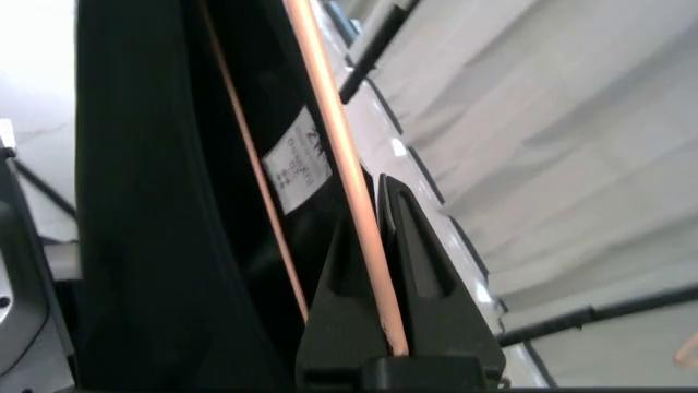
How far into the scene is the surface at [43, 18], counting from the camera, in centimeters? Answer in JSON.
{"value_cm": 114.2}
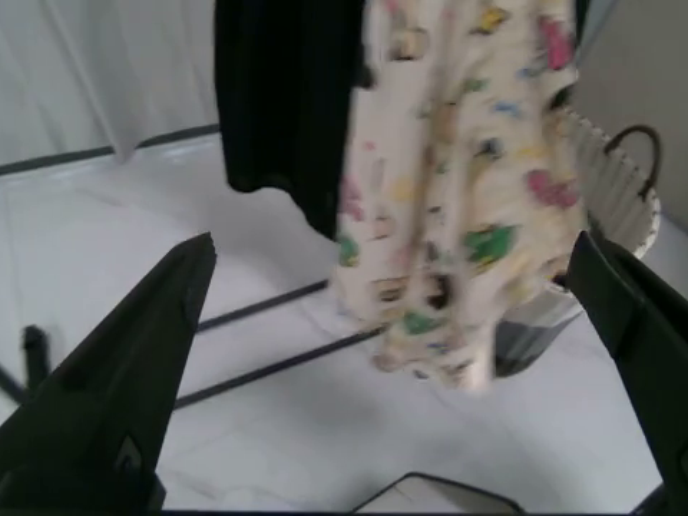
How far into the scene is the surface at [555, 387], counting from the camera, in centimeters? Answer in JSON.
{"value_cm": 101.0}
